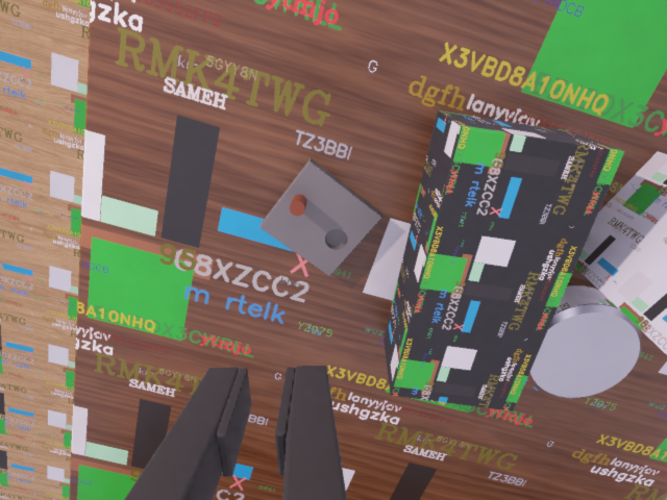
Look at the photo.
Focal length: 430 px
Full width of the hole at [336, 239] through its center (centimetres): 1.6
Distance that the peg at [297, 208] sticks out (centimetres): 1.5
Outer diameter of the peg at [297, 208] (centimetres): 1.0
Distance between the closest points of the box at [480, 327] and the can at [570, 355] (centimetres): 1.0
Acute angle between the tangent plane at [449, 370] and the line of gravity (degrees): 90
